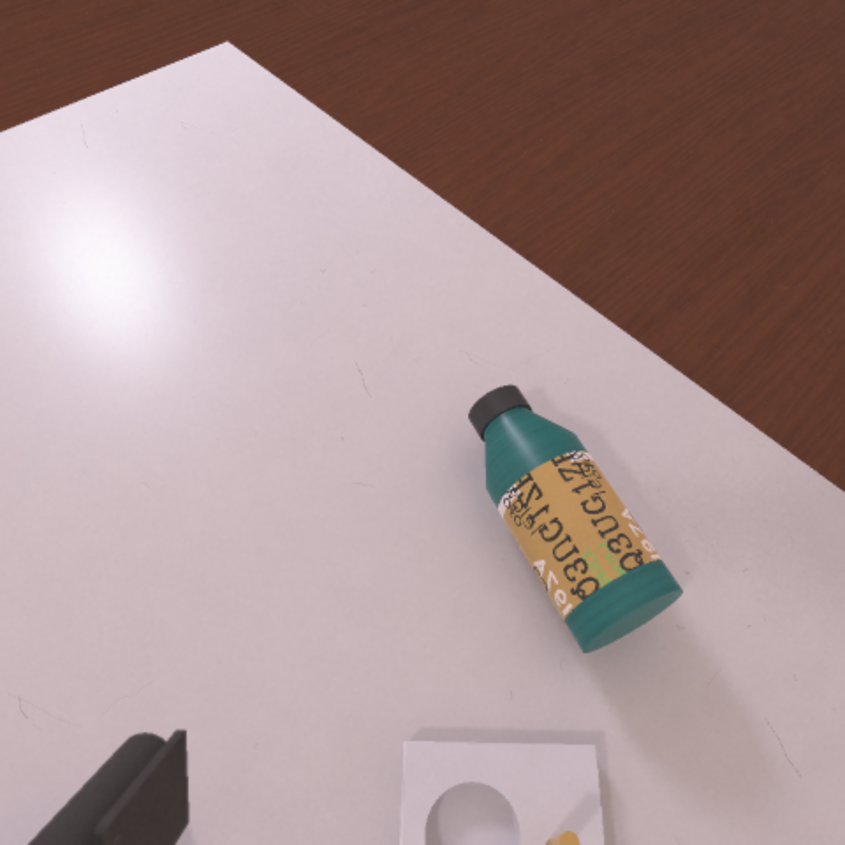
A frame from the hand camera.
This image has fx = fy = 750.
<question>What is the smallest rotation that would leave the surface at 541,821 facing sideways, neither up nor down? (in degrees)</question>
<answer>90</answer>
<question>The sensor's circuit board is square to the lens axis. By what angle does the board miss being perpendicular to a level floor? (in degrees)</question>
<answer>57</answer>
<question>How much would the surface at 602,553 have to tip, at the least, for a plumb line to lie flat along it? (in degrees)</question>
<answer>76</answer>
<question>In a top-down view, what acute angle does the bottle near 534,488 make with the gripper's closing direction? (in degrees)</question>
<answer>63</answer>
